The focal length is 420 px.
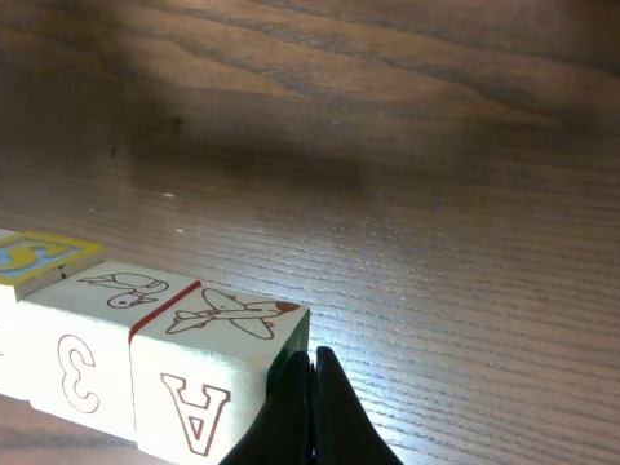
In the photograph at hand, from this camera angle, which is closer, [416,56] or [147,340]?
[147,340]

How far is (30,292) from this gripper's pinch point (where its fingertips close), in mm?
70

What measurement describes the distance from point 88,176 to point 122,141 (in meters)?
0.026

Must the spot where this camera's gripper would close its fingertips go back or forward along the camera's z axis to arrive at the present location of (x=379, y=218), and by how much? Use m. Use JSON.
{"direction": "forward", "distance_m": 0.083}

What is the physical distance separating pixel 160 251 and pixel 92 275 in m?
0.088

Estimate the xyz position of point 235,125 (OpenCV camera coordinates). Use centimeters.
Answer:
(-3.4, -4.9, 19.1)

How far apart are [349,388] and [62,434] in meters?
0.215

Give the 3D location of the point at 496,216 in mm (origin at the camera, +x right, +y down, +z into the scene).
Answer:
(74, -6, 168)

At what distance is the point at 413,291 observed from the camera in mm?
176

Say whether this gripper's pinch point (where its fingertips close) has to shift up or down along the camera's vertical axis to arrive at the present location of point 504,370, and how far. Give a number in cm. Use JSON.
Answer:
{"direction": "down", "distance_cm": 2.1}

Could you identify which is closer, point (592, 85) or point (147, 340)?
point (147, 340)

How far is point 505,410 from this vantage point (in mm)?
170

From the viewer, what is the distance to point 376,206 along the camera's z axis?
0.178 meters

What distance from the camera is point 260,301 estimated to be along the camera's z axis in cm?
10.7

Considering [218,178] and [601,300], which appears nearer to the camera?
[601,300]

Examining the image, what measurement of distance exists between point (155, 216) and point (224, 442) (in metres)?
0.138

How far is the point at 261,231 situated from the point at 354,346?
0.065 m

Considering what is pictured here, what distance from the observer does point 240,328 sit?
0.307 feet

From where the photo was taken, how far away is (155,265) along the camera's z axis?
0.662 ft

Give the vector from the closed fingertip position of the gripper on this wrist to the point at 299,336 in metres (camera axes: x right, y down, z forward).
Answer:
(0.000, -0.010, 0.004)

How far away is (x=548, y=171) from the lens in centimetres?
16.4

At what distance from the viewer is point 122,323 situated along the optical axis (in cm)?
9.0

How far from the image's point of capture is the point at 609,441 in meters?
0.162

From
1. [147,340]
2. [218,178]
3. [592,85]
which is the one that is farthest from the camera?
[218,178]

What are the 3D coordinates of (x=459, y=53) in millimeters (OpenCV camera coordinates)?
(60, -72, 169)

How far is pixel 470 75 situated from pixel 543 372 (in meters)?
0.121

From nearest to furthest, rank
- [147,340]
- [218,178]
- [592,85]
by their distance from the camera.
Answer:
[147,340], [592,85], [218,178]
